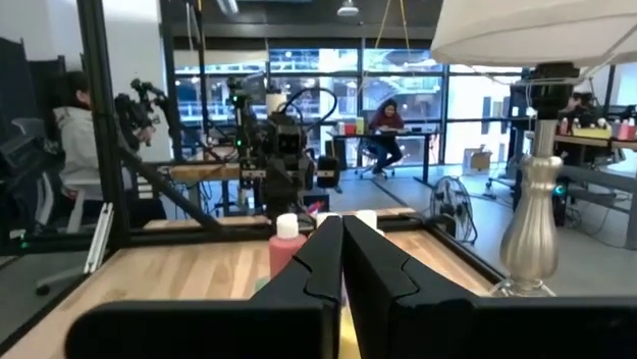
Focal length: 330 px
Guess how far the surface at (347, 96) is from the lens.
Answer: I'd estimate 498.9 centimetres.
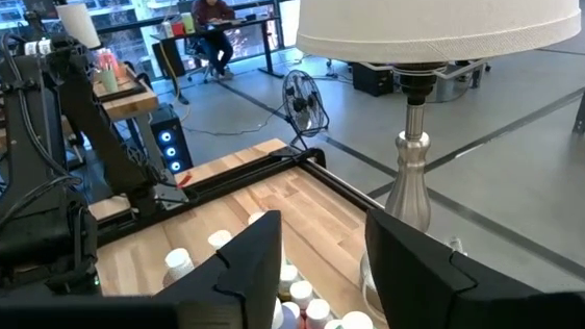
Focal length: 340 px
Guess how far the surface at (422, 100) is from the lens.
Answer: I'd estimate 36.6 centimetres.
